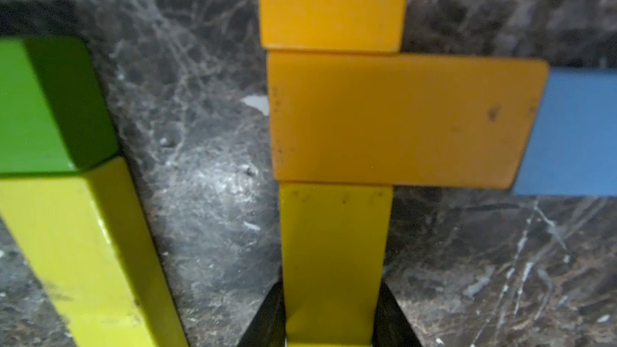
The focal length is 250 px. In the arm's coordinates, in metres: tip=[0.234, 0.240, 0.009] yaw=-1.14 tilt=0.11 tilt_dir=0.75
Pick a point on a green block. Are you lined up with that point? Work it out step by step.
Green block: pixel (44, 127)
Where the gripper would land: (328, 288)
Offset right in the image ≈ -0.066 m
Offset up in the image ≈ 0.065 m
Image right, in the arm's axes = (cos(yaw), sin(yaw)) = (cos(-1.14), sin(-1.14)) = (0.418, -0.909)
Image up, in the arm's axes = (-sin(yaw), cos(yaw)) = (0.909, 0.418)
Move = offset right × image right + offset up × image up = -0.066 × (0.418, -0.909) + 0.065 × (0.909, 0.418) = (0.031, 0.087) m
Target = tip + move = (0.234, 0.240) + (0.031, 0.087) = (0.265, 0.327) m
Length of the move = √(0.031² + 0.087²) = 0.092 m
Lined up (within 0.02 m)? 0.092 ≥ 0.02, so no
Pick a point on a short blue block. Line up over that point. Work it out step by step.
Short blue block: pixel (605, 142)
Where the gripper would land: (328, 288)
Offset right in the image ≈ 0.063 m
Offset up in the image ≈ 0.063 m
Image right, in the arm's axes = (cos(yaw), sin(yaw)) = (cos(-1.14), sin(-1.14)) = (0.418, -0.909)
Image up, in the arm's axes = (-sin(yaw), cos(yaw)) = (0.909, 0.418)
Move = offset right × image right + offset up × image up = 0.063 × (0.418, -0.909) + 0.063 × (0.909, 0.418) = (0.084, -0.031) m
Target = tip + move = (0.234, 0.240) + (0.084, -0.031) = (0.318, 0.209) m
Length of the move = √(0.084² + (-0.031)²) = 0.090 m
Lined up before moving (within 0.02 m)? 0.090 ≥ 0.02, so no
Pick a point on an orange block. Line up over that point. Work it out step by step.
Orange block: pixel (461, 123)
Where the gripper would land: (328, 288)
Offset right in the image ≈ 0.030 m
Offset up in the image ≈ 0.066 m
Image right, in the arm's axes = (cos(yaw), sin(yaw)) = (cos(-1.14), sin(-1.14)) = (0.418, -0.909)
Image up, in the arm's axes = (-sin(yaw), cos(yaw)) = (0.909, 0.418)
Move = offset right × image right + offset up × image up = 0.030 × (0.418, -0.909) + 0.066 × (0.909, 0.418) = (0.073, 0.000) m
Target = tip + move = (0.234, 0.240) + (0.073, 0.000) = (0.307, 0.240) m
Length of the move = √(0.073² + 0.000²) = 0.073 m
Lined up before moving (within 0.02 m)? 0.073 ≥ 0.02, so no
